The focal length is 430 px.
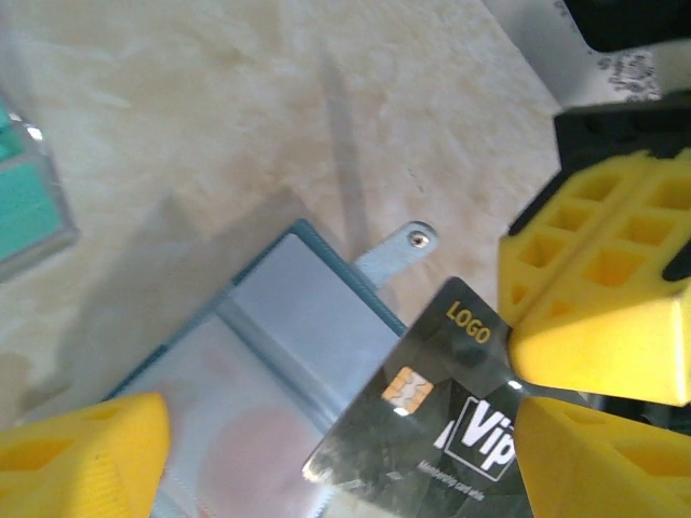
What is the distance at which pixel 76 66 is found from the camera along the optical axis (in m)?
0.203

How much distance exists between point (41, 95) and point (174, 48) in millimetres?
78

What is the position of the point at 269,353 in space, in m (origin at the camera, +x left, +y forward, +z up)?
(0.032, 0.196, -0.042)

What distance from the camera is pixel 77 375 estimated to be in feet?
0.528

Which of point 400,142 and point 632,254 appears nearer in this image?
point 632,254

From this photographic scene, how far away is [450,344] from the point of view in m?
0.095

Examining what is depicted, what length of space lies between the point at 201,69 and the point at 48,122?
90 mm

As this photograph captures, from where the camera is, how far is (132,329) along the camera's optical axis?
0.177 m

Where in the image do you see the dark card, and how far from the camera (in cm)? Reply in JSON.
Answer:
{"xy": [427, 425], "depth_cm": 9.9}

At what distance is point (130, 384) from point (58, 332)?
34 mm

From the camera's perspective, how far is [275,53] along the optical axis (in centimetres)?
28.1

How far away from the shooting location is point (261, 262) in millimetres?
213

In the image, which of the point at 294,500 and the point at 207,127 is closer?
the point at 294,500

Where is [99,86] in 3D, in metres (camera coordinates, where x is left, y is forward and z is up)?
(0.117, 0.206, 0.086)

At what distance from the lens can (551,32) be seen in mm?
547

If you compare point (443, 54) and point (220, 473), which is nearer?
point (220, 473)

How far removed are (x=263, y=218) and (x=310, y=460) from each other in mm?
160

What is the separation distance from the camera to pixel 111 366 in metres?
0.168
